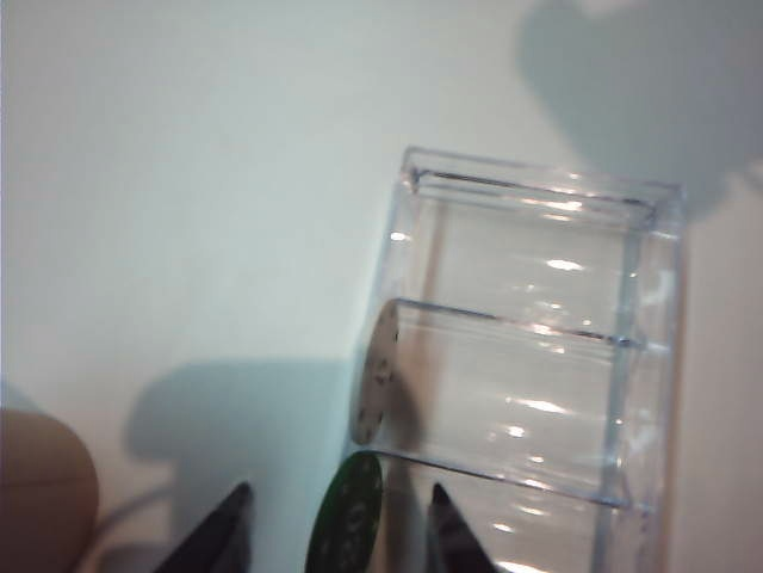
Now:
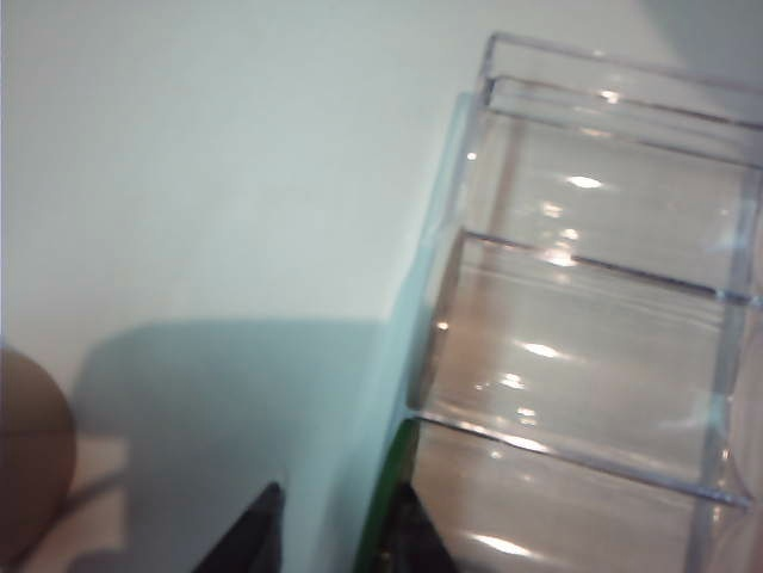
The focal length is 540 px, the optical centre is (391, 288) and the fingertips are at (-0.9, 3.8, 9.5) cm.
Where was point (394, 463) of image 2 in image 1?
[340, 487]
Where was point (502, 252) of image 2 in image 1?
[434, 310]
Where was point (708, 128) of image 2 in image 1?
[595, 205]
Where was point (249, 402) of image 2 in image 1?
[236, 439]
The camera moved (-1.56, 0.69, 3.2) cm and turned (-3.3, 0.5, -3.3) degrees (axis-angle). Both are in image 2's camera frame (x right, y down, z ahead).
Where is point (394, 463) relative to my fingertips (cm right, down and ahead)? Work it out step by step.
Match in image 1: (340, 487)
Lens distortion: small
With the camera's turn undone = (340, 487) rotated by (3.3, -0.5, 3.3) degrees = (326, 449)
Disparity in x = 326 - 394 = -68 px
Pixels from centre = 326 - 391 = -65 px
Depth = (focal length · move right - pixels from centre · move ahead) / disparity = (540 · (-1.56) - (-65) · 3.2) / (-68) = (-842.4 - (-208)) / (-68) = -634.4 / (-68) = 9.3 cm
Right of the camera = (x - centre x) · depth / focal length = (394 - 391) · 9.3 / 540 = 0.1 cm
Down from the camera = (y - centre y) · depth / focal length = (463 - 288) · 9.3 / 540 = 3.0 cm
From the fingertips = (right, down, depth) - fingertips = (0.1, 3.0, 9.3) - (-0.9, 3.8, 9.5) = (1.0, -0.8, -0.2) cm
Between the fingers? yes
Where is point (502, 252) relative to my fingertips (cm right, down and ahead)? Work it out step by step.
Match in image 1: (434, 310)
Lens distortion: small
With the camera's turn undone = (434, 310) rotated by (3.3, -0.5, 3.3) degrees = (429, 281)
Disparity in x = 429 - 502 = -73 px
Pixels from centre = 429 - 391 = 38 px
Depth = (focal length · move right - pixels from centre · move ahead) / disparity = (540 · (-1.56) - 38 · 3.2) / (-73) = (-842.4 - 121.6) / (-73) = -964 / (-73) = 13.2 cm
Right of the camera = (x - centre x) · depth / focal length = (502 - 391) · 13.2 / 540 = 2.7 cm
Down from the camera = (y - centre y) · depth / focal length = (252 - 288) · 13.2 / 540 = -0.9 cm
From the fingertips = (right, down, depth) - fingertips = (2.7, -0.9, 13.2) - (-0.9, 3.8, 9.5) = (3.6, -4.7, 3.7) cm
Between the fingers? no
